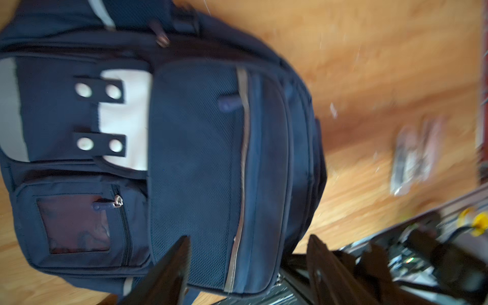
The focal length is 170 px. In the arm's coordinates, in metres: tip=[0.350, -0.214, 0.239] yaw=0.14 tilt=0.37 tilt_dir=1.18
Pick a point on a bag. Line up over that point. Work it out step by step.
Bag: pixel (161, 139)
Where the gripper would land: (228, 185)
Offset right in the image ≈ -0.070 m
Offset up in the image ≈ 0.045 m
Image right, in the arm's axes = (cos(yaw), sin(yaw)) = (cos(0.14), sin(0.14)) = (0.990, 0.140)
Image up, in the arm's axes = (-sin(yaw), cos(yaw)) = (-0.140, 0.990)
Move = offset right × image right + offset up × image up = -0.070 × (0.990, 0.140) + 0.045 × (-0.140, 0.990) = (-0.076, 0.035) m
Target = tip + move = (0.350, -0.214) + (-0.076, 0.035) = (0.274, -0.179) m
Length of the move = √((-0.076)² + 0.035²) = 0.084 m
Already lined up (within 0.02 m)? 0.084 ≥ 0.02, so no
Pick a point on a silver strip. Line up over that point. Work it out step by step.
Silver strip: pixel (241, 71)
Where the gripper would land: (228, 185)
Offset right in the image ≈ 0.013 m
Offset up in the image ≈ 0.108 m
Image right, in the arm's axes = (cos(yaw), sin(yaw)) = (cos(0.14), sin(0.14)) = (0.990, 0.140)
Image up, in the arm's axes = (-sin(yaw), cos(yaw)) = (-0.140, 0.990)
Move = offset right × image right + offset up × image up = 0.013 × (0.990, 0.140) + 0.108 × (-0.140, 0.990) = (-0.002, 0.109) m
Target = tip + move = (0.350, -0.214) + (-0.002, 0.109) = (0.348, -0.105) m
Length of the move = √((-0.002)² + 0.109²) = 0.109 m
Already lined up (within 0.02 m)? 0.109 ≥ 0.02, so no
